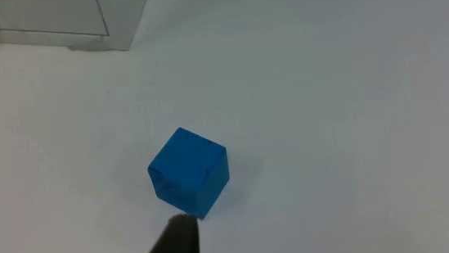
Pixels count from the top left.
[request] What gripper opening do I need for the blue block, in cm? Number only.
[reply] 6.6
[request] Where along the depth axis is the blue block, counting from the camera, in cm? Number only.
[reply] 41.2
